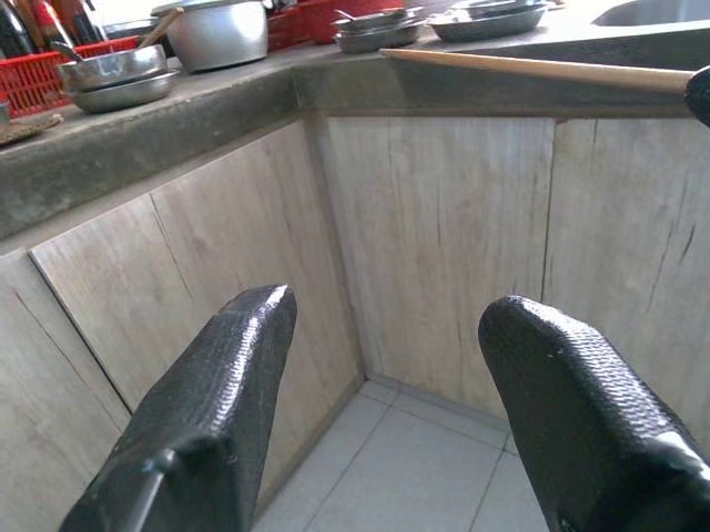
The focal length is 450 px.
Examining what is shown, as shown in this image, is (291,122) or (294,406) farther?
(294,406)

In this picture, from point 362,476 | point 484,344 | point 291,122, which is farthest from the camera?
point 362,476

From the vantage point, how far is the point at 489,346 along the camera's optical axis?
104 mm

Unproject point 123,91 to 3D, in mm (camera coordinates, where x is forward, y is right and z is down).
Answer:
(611, -323, -246)

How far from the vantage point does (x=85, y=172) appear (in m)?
0.53

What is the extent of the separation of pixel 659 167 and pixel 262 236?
0.59 meters

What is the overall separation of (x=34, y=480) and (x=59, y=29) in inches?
29.25

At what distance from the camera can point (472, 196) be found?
73.6cm

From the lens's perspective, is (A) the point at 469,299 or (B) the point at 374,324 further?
(B) the point at 374,324

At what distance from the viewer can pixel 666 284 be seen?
644 millimetres

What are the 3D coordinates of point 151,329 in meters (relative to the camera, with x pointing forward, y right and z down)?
(0.640, -0.297, 0.083)

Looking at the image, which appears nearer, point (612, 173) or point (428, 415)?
point (612, 173)

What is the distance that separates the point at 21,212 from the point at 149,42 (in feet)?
1.08

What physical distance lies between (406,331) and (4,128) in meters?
0.77

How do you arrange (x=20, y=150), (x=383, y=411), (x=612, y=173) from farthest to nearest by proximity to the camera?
(x=383, y=411) > (x=612, y=173) > (x=20, y=150)

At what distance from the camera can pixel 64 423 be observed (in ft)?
1.87

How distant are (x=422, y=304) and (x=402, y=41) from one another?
1.614 ft

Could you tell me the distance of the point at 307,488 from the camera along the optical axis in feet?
3.14

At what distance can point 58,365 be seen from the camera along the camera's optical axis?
549mm

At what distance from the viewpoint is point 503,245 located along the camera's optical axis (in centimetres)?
75.6

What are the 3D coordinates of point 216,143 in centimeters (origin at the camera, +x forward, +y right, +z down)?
(67.1, -21.4, -19.0)

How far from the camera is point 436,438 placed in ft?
3.27

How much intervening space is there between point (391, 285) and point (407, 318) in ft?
0.28
